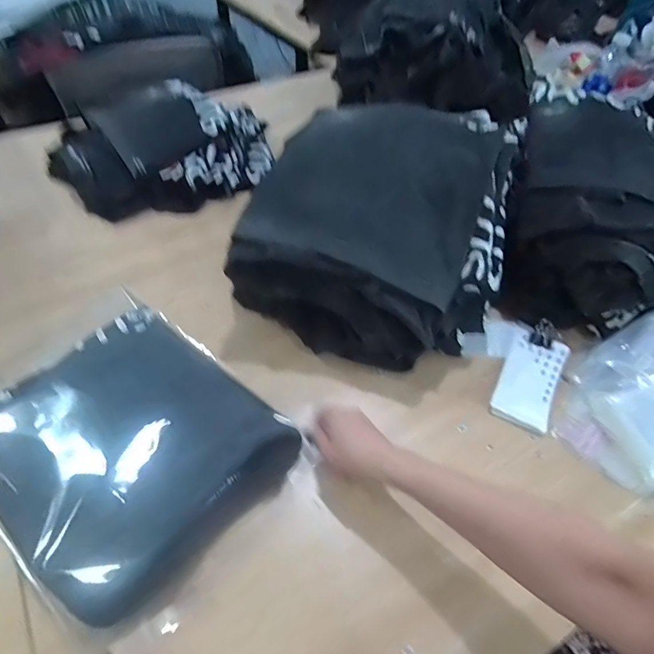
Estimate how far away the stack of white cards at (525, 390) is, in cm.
62.5
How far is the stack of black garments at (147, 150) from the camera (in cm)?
87.0
